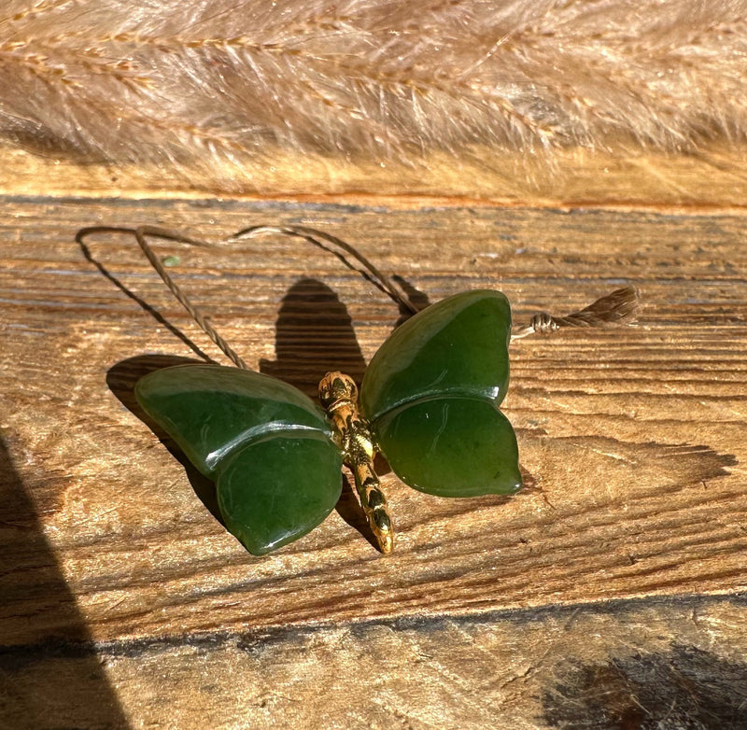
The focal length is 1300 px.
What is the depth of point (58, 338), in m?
0.17
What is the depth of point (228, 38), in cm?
18.9
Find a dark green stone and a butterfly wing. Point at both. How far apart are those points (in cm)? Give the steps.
Dark green stone: at (446, 399), depth ≈ 15.8 cm
Butterfly wing: at (249, 447), depth ≈ 15.2 cm
Gap in the image plane ≈ 2.4 cm
Depth gap = 15.8 - 15.2 = 0.6 cm
Distance = √(gap in the image plane² + depth gap²) = √(2.4² + 0.6²) = 2.5 cm
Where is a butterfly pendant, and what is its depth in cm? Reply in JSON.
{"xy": [387, 418], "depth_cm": 15.9}
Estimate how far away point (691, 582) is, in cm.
15.3
